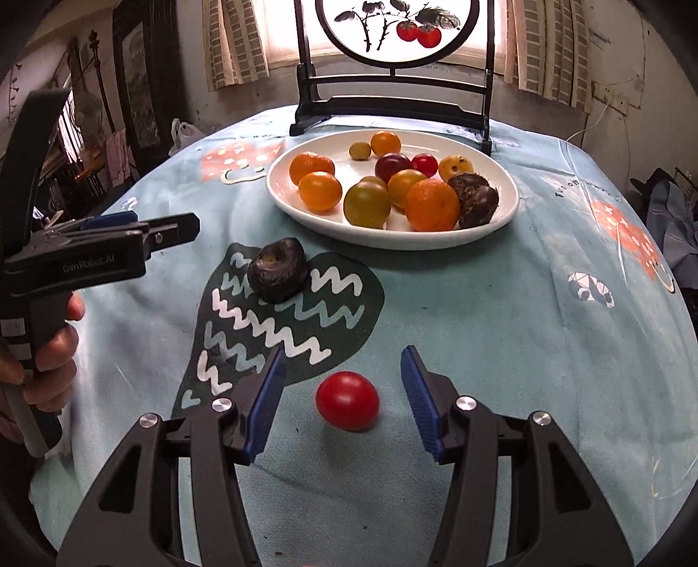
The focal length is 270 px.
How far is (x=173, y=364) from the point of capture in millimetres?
151

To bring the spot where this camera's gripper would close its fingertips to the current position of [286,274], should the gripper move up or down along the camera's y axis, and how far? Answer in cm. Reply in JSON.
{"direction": "up", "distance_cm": 4.3}

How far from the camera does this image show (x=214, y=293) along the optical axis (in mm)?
195

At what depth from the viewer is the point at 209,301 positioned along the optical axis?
18.9cm

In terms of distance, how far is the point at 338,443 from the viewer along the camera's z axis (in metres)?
0.118

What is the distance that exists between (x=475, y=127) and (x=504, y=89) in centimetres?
65.4

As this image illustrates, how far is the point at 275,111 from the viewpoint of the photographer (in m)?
0.623

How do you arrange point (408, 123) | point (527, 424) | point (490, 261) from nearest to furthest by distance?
1. point (527, 424)
2. point (490, 261)
3. point (408, 123)

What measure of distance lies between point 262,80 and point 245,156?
1.018m

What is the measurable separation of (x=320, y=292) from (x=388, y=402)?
0.288 ft

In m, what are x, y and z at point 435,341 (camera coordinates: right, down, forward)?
(0.053, 0.034, 0.151)

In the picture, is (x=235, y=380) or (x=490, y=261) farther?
(x=490, y=261)

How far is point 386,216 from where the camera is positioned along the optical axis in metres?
0.199

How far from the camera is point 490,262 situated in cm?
19.1

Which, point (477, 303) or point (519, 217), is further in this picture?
point (519, 217)

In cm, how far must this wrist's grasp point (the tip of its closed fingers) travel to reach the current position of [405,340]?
4.2

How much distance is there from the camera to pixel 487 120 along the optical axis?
0.337 metres

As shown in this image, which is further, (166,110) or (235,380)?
(166,110)

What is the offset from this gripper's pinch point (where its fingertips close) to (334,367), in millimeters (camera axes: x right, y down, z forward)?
(-7, 11, 21)

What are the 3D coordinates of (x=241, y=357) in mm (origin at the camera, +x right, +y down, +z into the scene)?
(-65, 46, 156)

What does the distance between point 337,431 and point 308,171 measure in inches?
8.68

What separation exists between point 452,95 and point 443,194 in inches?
37.82

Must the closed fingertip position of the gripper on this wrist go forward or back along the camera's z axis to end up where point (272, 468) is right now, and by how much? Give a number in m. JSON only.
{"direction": "back", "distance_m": 0.020}

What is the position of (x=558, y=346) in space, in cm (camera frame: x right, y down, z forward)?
(14.2, 4.1, 13.4)

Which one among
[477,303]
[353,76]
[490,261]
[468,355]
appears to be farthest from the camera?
[353,76]

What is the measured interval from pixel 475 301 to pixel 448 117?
39.1 centimetres

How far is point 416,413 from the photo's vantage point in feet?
0.296
